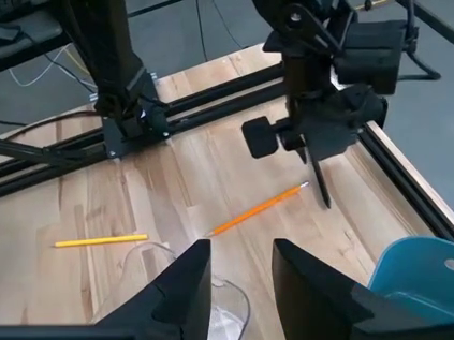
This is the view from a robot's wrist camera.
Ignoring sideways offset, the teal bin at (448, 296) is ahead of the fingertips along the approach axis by 9.9 inches.
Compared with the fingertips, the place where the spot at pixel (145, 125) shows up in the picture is higher.
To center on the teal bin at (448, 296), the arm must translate right.
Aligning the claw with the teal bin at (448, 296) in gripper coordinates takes 10.8 inches right and 8.2 inches down.
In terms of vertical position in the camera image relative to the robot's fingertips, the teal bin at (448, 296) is further down.
